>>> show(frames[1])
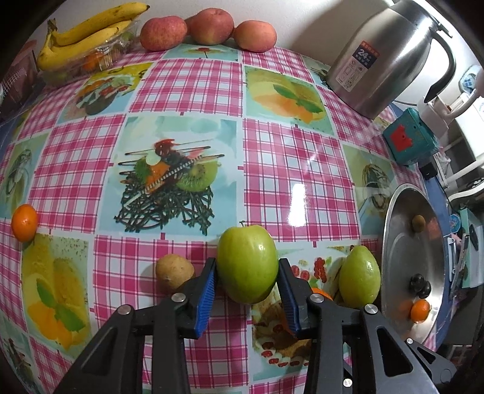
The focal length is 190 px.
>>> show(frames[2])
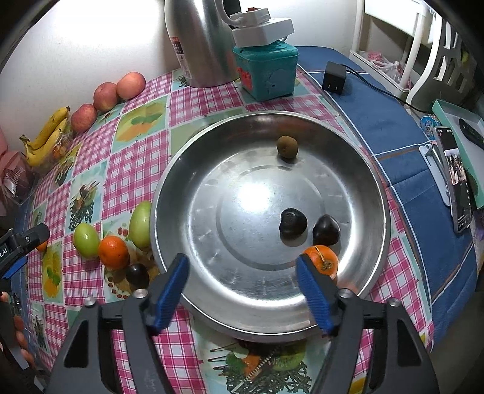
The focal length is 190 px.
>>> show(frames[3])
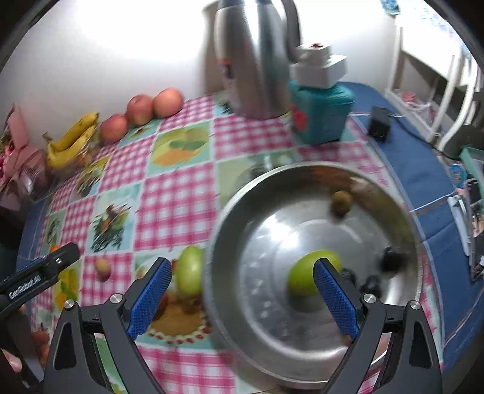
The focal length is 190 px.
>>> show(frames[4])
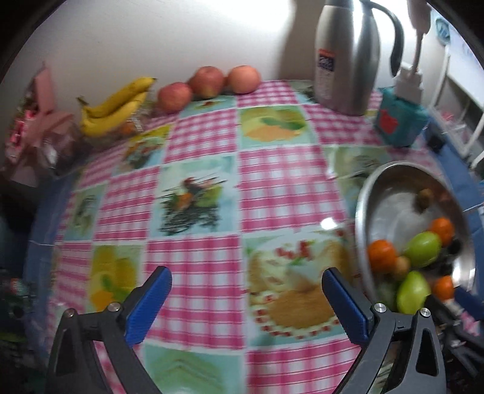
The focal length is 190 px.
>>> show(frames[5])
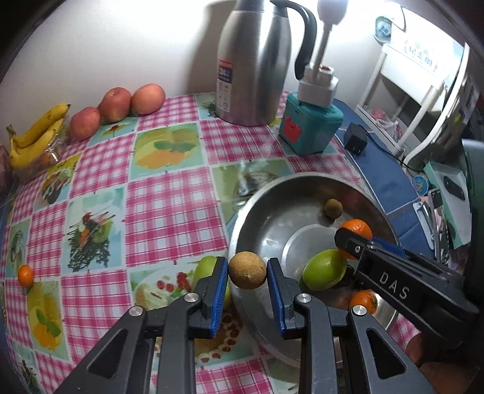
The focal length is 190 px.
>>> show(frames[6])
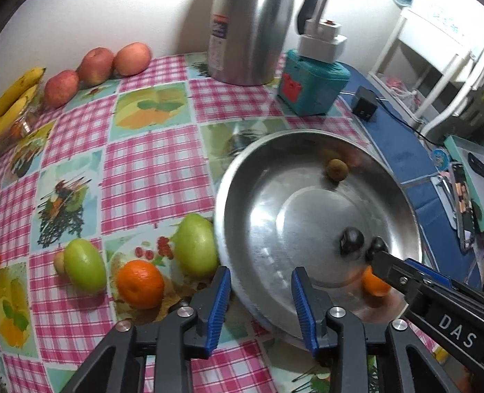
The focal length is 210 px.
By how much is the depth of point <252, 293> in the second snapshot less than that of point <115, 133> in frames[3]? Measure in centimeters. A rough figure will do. 18
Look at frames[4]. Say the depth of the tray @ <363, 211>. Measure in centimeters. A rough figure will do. 16
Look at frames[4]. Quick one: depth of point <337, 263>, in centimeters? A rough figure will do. 17
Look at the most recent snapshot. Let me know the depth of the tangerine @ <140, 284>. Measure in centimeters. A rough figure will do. 13
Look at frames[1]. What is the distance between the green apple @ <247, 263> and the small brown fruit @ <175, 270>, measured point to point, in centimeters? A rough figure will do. 4
